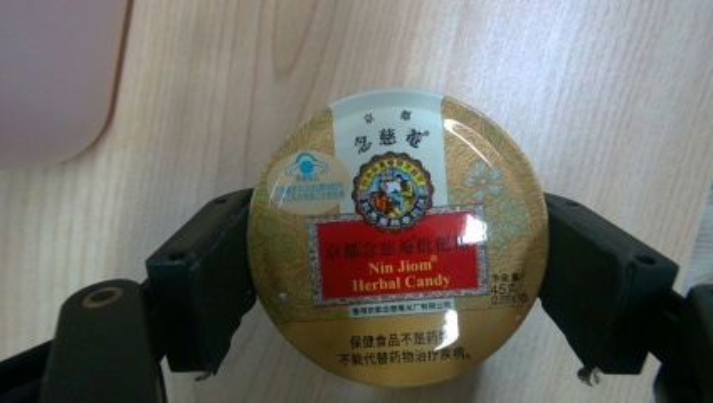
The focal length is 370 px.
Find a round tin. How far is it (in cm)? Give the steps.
Pixel: (397, 232)
Edge pixels: (249, 237), (547, 237)
Size in the image = 547 - 249 = 298 px
Physical size ≈ 6.6 cm
Distance from the camera = focal length × physical size / size in the image = 370 × 6.6 / 298 = 8.2 cm
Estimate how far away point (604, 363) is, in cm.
6.8
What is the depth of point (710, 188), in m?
0.10
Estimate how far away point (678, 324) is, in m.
0.06
